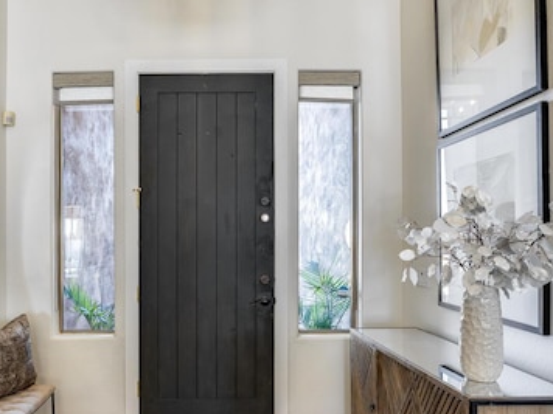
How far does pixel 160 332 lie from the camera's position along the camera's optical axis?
2685mm

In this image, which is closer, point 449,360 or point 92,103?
point 449,360

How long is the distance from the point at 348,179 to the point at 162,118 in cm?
130

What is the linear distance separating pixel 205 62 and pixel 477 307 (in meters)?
2.13

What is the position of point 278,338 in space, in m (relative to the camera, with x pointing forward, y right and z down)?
(2.79, 0.00, 0.86)

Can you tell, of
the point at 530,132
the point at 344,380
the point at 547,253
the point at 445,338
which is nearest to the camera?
the point at 547,253

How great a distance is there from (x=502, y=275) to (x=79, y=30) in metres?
2.75

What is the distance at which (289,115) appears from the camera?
2.95m

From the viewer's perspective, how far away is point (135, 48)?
9.25 ft

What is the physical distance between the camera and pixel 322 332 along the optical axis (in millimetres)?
2934

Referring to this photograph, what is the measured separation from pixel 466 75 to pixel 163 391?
8.06 feet

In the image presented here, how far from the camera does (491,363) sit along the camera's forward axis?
1591 mm

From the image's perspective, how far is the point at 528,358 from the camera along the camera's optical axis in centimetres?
182

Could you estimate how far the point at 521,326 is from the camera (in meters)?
1.83

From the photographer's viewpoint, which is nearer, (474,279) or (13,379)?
(474,279)

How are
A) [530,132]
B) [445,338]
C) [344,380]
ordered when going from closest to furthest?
[530,132], [445,338], [344,380]

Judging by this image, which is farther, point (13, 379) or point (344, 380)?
point (344, 380)

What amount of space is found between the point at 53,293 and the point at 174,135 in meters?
1.32

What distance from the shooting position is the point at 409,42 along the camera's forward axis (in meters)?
2.99

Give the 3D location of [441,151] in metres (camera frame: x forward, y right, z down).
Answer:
(2.53, 0.84, -0.28)

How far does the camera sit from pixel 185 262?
2750 millimetres

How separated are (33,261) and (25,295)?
0.23 m

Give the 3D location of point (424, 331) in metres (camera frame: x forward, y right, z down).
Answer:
(2.63, 0.83, 0.73)
